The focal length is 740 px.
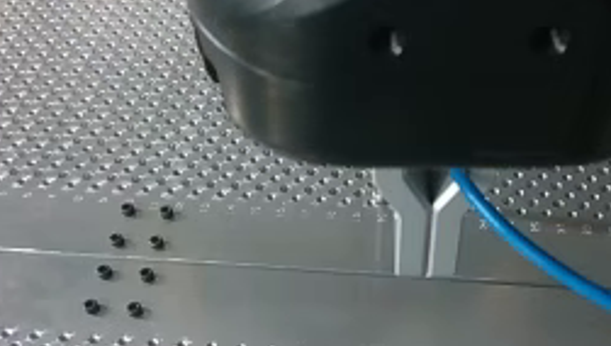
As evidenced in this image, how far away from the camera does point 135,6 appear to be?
2.576ft

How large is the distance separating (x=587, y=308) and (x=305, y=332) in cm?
20.1

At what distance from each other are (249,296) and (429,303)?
5.08 inches

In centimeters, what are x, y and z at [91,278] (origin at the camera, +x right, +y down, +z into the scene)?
(-15.4, 7.7, 54.8)

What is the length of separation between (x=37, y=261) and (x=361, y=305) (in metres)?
0.241

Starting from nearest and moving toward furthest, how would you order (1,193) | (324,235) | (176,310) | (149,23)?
(176,310) → (324,235) → (1,193) → (149,23)

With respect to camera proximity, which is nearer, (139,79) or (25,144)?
(25,144)

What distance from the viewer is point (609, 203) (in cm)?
57.3

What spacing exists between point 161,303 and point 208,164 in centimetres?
13.8

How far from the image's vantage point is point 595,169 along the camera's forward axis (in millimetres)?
600

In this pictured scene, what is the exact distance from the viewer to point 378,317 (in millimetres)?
511

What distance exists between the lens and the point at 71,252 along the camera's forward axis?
0.566m

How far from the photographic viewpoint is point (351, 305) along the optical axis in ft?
1.702

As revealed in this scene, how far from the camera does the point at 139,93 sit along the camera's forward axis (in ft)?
2.266

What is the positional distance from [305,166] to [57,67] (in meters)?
0.268

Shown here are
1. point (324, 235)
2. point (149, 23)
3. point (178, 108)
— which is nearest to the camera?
point (324, 235)

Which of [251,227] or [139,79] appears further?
[139,79]

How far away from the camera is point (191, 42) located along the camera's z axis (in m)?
0.741

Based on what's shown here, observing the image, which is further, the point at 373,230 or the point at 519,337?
the point at 373,230

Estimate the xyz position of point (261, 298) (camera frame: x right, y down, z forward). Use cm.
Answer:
(-3.1, 9.0, 52.8)

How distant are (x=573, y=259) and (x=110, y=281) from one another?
13.41 inches

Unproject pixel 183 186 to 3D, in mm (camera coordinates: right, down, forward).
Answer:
(-97, 11, 608)

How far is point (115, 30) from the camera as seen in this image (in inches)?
29.81
